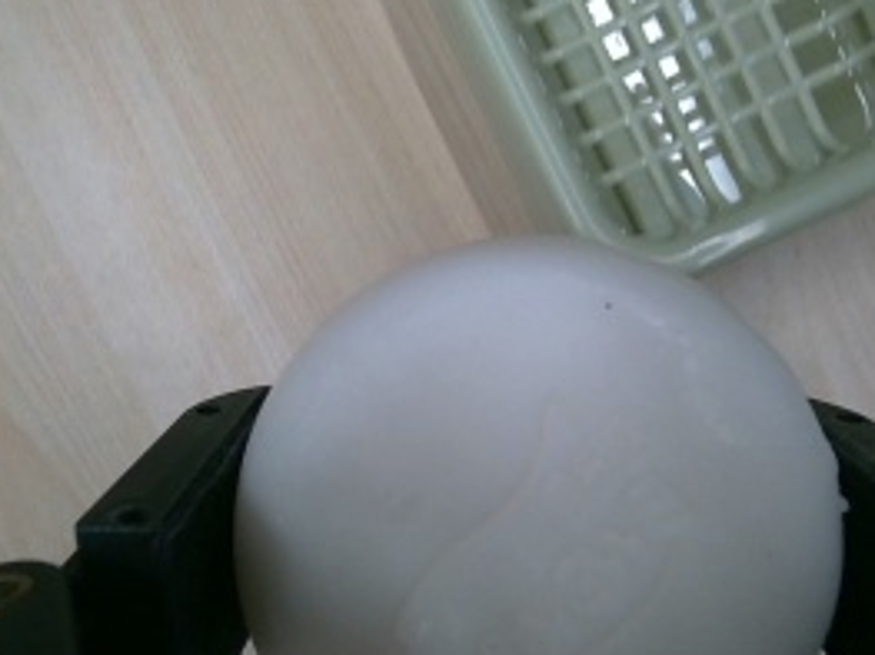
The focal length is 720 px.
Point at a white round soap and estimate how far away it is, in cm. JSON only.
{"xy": [540, 510], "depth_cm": 6.7}
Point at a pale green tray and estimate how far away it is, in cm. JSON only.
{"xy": [713, 104], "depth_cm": 16.0}
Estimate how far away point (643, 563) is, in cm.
6.7
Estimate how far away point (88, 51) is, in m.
0.17
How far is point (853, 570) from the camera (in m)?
0.08
